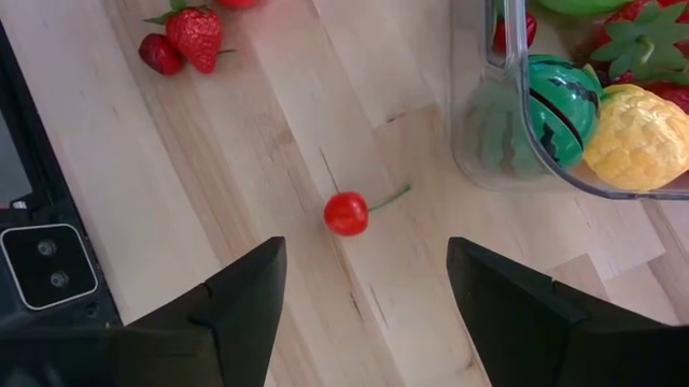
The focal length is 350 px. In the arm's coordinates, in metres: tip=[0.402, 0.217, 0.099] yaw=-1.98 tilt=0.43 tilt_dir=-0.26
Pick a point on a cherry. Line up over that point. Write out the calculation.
Cherry: at (347, 213)
Going straight down, the gripper lands at: (373, 234)
Error right in the picture ~ -0.015 m
Error up in the picture ~ 0.013 m
Picture right, in the arm's axes = (cos(yaw), sin(yaw)) = (cos(-1.98), sin(-1.98)) = (-0.398, -0.917)
Picture up, in the arm's axes = (-sin(yaw), cos(yaw)) = (0.917, -0.398)
Move = error right * picture right + error up * picture up = -0.015 * (-0.398, -0.917) + 0.013 * (0.917, -0.398) = (0.018, 0.009) m
Target = tip + move = (0.402, 0.217) + (0.018, 0.009) = (0.420, 0.226) m
Distance to move = sqrt(0.018**2 + 0.009**2) = 0.02012 m
Lined up before moving (within 0.02 m)? 0.02012 >= 0.02, so no
